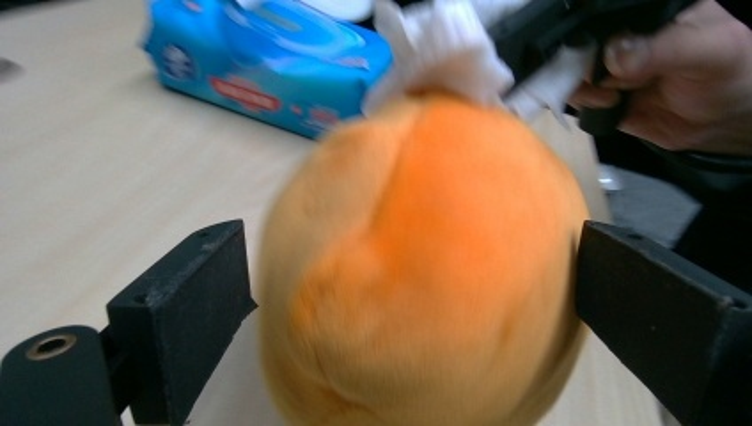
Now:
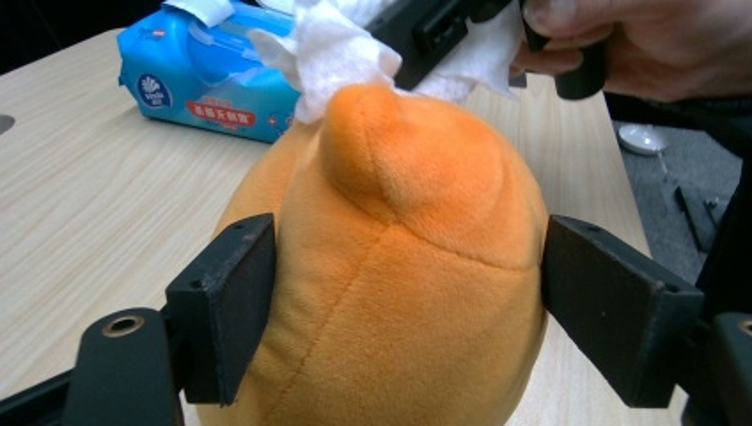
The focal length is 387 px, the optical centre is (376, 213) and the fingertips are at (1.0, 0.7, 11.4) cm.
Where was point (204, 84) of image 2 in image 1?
[236, 64]
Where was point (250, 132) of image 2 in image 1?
[272, 117]
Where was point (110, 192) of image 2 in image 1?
[128, 155]
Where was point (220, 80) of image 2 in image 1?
[255, 64]
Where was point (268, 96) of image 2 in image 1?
[298, 86]
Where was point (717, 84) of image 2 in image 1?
[715, 142]
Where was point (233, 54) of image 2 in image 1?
[266, 39]
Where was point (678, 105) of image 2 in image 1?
[675, 154]
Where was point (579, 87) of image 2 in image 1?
[595, 122]
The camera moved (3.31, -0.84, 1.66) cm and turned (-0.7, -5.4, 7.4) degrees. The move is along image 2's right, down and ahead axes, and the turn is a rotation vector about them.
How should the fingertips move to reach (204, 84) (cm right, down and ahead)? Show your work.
Match in image 1: (236, 64)
Lens distortion: small
With the camera's turn undone = (236, 64) rotated by (0.7, 5.4, -7.4) degrees = (258, 80)
Disparity in x = 258 − 204 = 54 px
Pixels from centre = 258 − 376 = -118 px
Depth = (focal length × move right − pixels from centre × move ahead) / disparity = (387 × 3.31 − (-118) × 1.66) / 54 = (1280.97 − (-195.88)) / 54 = 1476.85 / 54 = 27.3 cm
Right of the camera = (x − centre x) × depth / focal length = (204 − 376) × 27.3 / 387 = -12.1 cm
Down from the camera = (y − centre y) × depth / focal length = (84 − 213) × 27.3 / 387 = -9.1 cm
Offset = (right, down, depth) − fingertips = (-12.1, -9.1, 27.3) − (1.0, 0.7, 11.4) = (-13.1, -9.8, 15.9) cm
Is that point where the fingertips would close? no
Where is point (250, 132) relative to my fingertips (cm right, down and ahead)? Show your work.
Match in image 1: (272, 117)
Lens distortion: small
With the camera's turn undone = (272, 117) rotated by (0.7, 5.4, -7.4) degrees = (298, 126)
Disparity in x = 298 − 250 = 48 px
Pixels from centre = 298 − 376 = -78 px
Depth = (focal length × move right − pixels from centre × move ahead) / disparity = (387 × 3.31 − (-78) × 1.66) / 48 = (1280.97 − (-129.48)) / 48 = 1410.45 / 48 = 29.4 cm
Right of the camera = (x − centre x) × depth / focal length = (250 − 376) × 29.4 / 387 = -9.6 cm
Down from the camera = (y − centre y) × depth / focal length = (132 − 213) × 29.4 / 387 = -6.2 cm
Offset = (right, down, depth) − fingertips = (-9.6, -6.2, 29.4) − (1.0, 0.7, 11.4) = (-10.6, -6.9, 18.0) cm
Is that point where the fingertips would close? no
